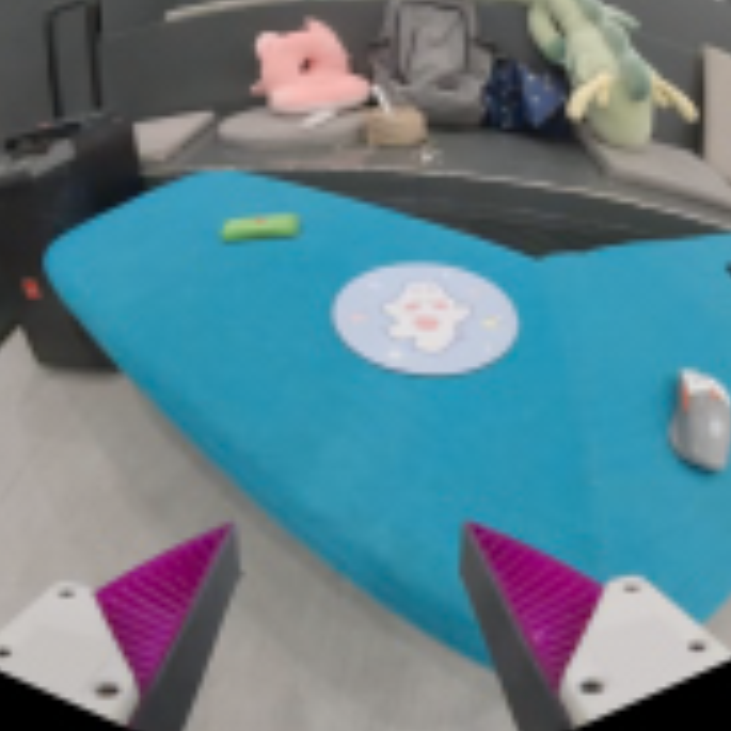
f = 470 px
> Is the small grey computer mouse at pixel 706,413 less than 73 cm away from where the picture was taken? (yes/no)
yes
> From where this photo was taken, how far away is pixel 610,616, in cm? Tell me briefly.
In camera coordinates, pixel 610,616 has a depth of 8.6 cm.
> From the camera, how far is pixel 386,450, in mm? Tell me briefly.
Pixel 386,450 lies at roughly 372 mm from the camera.
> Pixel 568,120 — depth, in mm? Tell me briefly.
The estimated depth of pixel 568,120 from the camera is 1178 mm.
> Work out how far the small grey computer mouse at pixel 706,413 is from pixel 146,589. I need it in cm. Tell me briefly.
The distance from the small grey computer mouse at pixel 706,413 to pixel 146,589 is 42.9 cm.
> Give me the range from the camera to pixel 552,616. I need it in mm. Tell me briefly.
Pixel 552,616 lies at roughly 97 mm from the camera.
